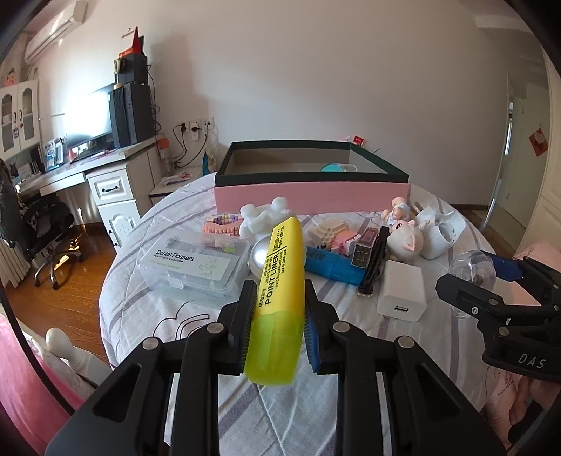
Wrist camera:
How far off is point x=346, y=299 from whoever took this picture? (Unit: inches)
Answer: approximately 6.5in
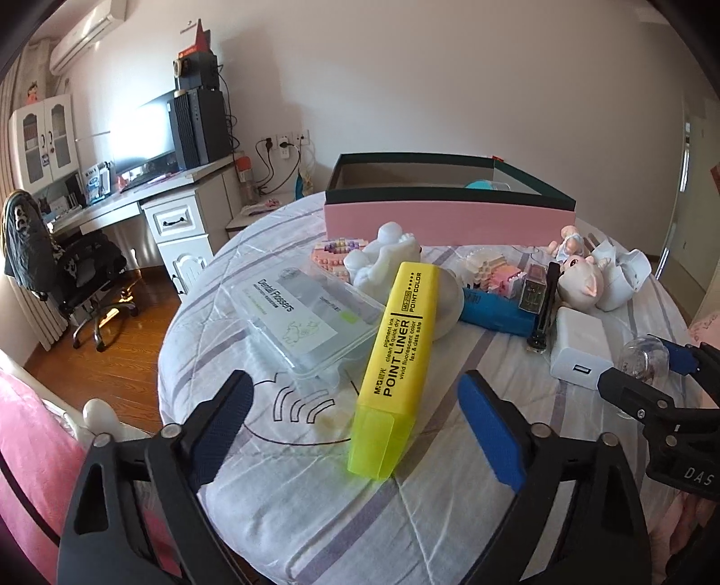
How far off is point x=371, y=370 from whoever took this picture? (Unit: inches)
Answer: approximately 4.1in
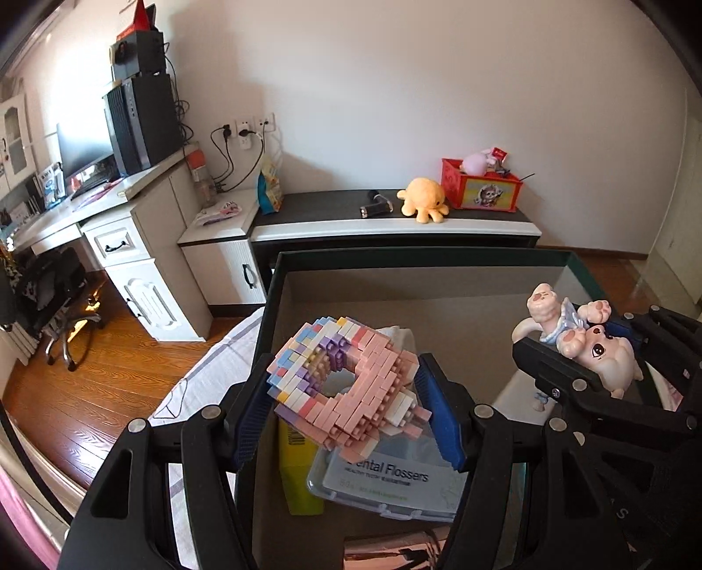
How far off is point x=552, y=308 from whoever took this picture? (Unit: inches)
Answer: approximately 3.9in
